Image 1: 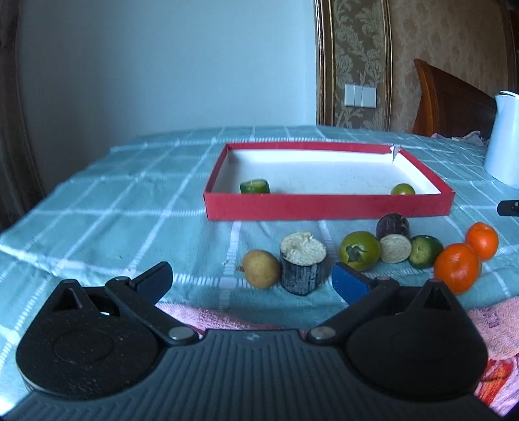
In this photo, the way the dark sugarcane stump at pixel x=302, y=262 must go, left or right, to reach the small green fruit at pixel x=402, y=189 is right.
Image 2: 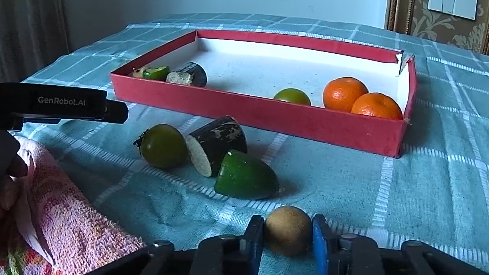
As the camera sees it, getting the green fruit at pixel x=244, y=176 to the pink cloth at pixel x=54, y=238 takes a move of 117 millimeters left, 38 millimeters down and 43 millimeters back.
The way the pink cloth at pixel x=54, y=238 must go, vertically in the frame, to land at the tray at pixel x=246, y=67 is up.
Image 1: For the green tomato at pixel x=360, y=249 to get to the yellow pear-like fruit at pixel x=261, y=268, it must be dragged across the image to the left.
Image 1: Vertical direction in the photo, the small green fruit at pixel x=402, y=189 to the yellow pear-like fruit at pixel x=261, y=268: down.
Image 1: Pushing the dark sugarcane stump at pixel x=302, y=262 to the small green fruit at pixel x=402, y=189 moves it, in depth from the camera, farther
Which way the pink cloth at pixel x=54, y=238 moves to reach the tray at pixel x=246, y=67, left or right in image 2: right.
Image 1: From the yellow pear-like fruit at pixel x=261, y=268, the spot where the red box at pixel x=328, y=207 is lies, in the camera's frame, 71 millimeters right, 42 millimeters up and 75 millimeters forward.
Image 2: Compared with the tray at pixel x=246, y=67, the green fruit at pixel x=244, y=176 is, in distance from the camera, closer.
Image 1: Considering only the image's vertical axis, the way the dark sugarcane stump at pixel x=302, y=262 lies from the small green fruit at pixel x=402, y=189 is down.
